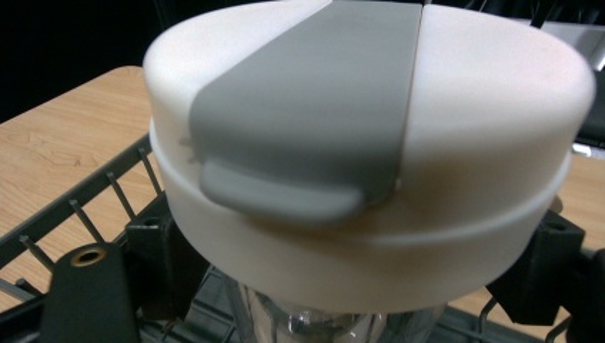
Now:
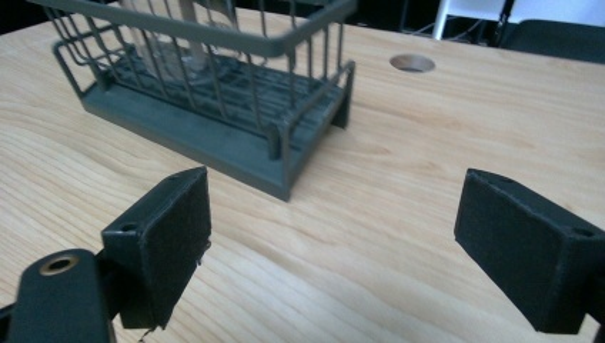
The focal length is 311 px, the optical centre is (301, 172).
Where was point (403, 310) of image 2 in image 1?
out of view
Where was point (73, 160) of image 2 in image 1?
out of view
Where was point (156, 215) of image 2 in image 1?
on the gripper
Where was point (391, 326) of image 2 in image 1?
out of view
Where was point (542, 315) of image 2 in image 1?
on the gripper
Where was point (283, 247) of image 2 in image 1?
out of view
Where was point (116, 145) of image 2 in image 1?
out of view
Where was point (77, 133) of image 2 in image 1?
out of view
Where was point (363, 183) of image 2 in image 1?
out of view
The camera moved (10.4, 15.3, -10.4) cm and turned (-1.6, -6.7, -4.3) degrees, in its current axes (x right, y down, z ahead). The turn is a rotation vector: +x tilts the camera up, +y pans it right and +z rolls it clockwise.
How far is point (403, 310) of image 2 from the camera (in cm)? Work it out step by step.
In image 1: out of view, so can't triangulate
Depth ≈ 15.2 cm
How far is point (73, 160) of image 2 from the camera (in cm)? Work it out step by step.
In image 1: out of view, so can't triangulate
Depth ≈ 24.0 cm
